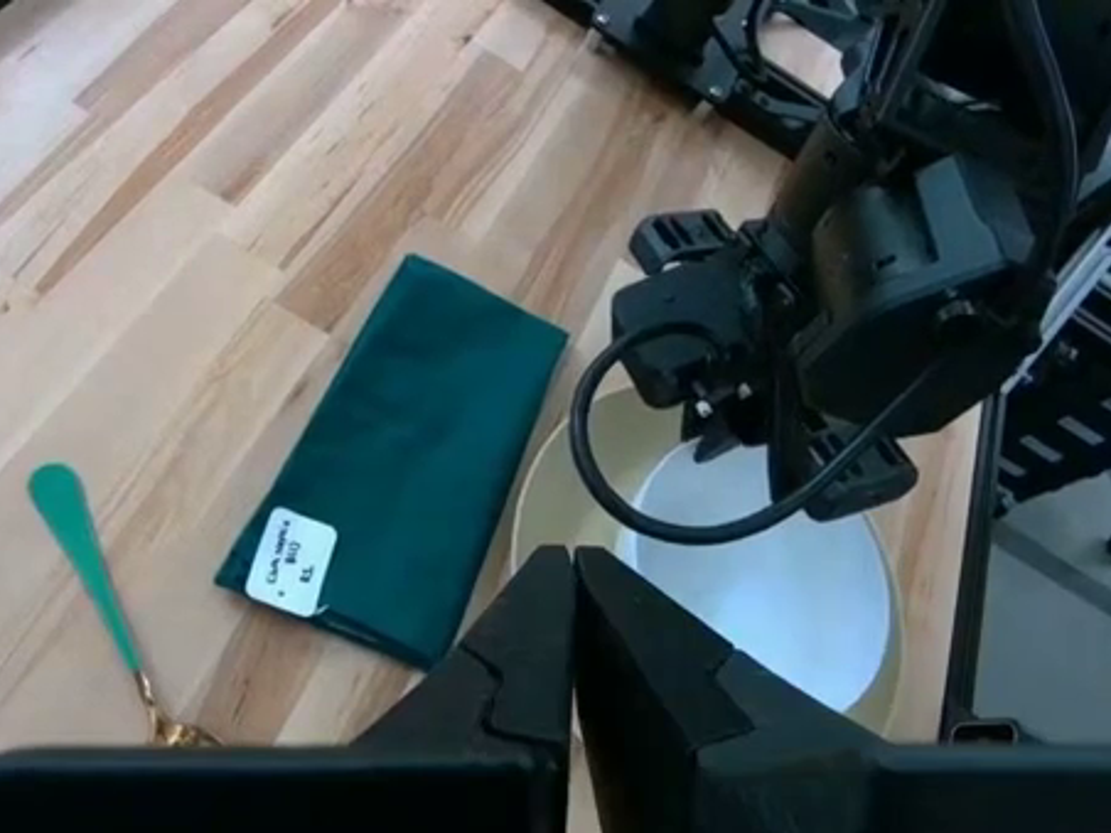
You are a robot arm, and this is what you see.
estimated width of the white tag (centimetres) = 3.5
